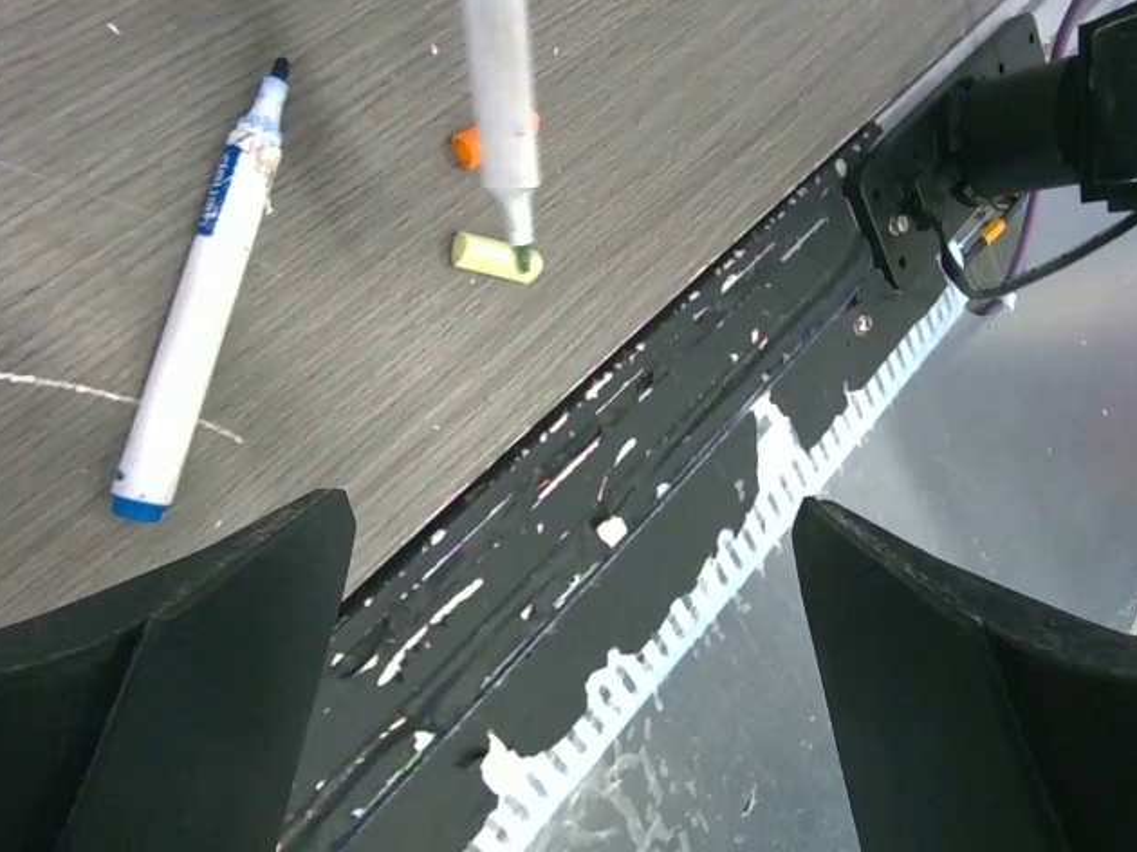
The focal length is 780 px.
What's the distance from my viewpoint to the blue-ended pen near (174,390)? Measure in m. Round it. approx. 0.21 m
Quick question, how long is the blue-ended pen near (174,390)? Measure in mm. approx. 138 mm
